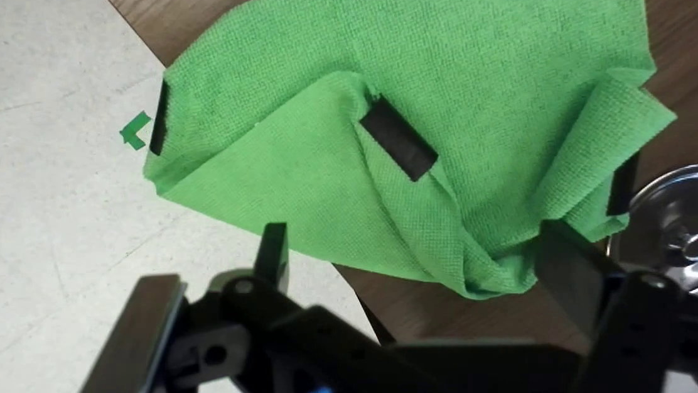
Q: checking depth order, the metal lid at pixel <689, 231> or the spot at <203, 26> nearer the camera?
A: The spot at <203, 26>.
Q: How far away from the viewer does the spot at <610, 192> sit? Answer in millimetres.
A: 270 mm.
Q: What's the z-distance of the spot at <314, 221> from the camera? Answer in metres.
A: 0.276 m.
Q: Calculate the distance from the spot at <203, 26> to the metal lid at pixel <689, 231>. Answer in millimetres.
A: 323 mm.
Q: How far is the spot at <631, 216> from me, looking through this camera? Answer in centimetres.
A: 29.9 cm.
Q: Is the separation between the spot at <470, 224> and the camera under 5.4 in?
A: Nope.
